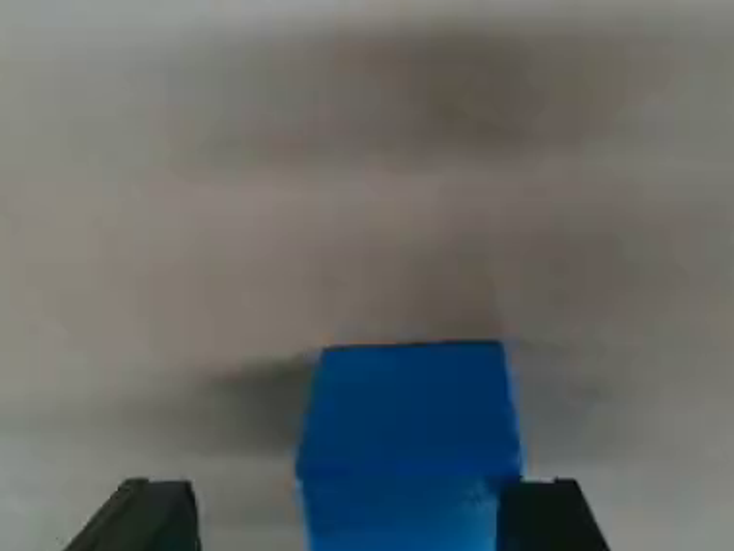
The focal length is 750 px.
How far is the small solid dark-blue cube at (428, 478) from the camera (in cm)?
16.0
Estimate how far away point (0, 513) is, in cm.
23.3
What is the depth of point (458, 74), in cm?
17.1
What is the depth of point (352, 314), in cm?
19.8
